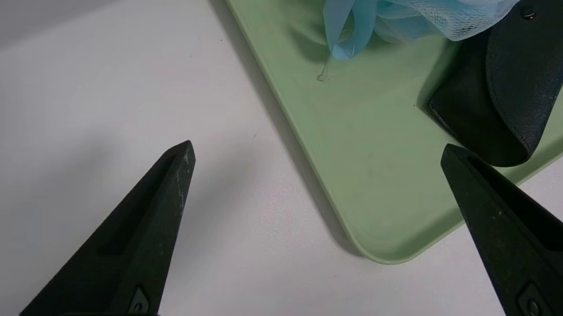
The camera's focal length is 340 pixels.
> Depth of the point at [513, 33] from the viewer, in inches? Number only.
8.4
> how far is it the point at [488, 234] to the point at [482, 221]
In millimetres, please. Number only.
4
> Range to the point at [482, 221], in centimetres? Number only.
9.4
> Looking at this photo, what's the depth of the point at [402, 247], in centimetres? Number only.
22.3
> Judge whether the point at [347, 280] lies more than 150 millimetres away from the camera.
Yes
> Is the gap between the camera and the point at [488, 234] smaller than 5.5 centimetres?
No
